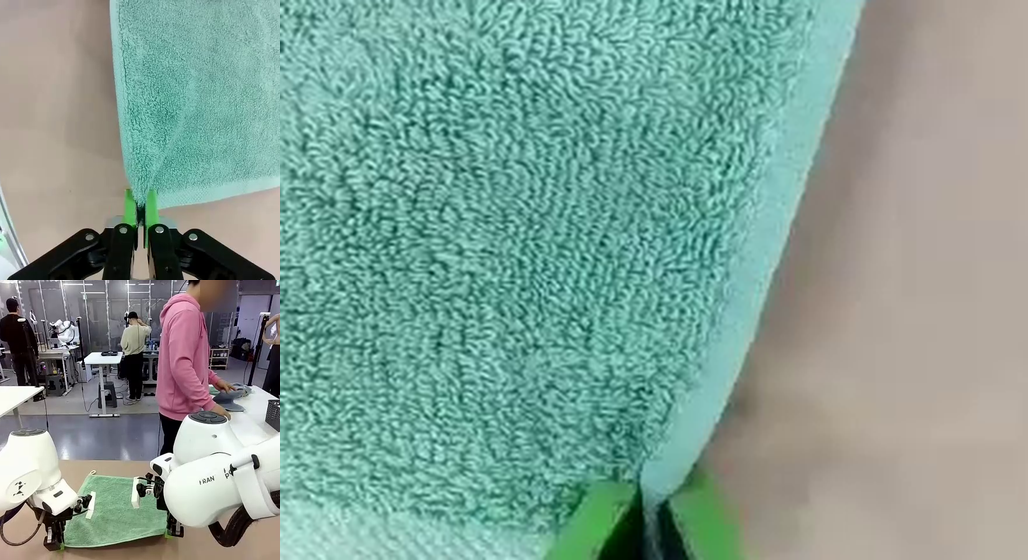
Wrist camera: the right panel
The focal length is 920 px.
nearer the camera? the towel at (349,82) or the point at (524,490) Should be the towel at (349,82).
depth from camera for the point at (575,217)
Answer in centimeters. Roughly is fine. The depth is 13 centimeters.
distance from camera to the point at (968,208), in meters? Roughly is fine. The point at (968,208) sits about 0.14 meters away.
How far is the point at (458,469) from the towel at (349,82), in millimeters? Around 64 millimeters, point to point.
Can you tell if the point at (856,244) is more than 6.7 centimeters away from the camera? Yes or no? Yes.
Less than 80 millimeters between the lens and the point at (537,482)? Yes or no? No.
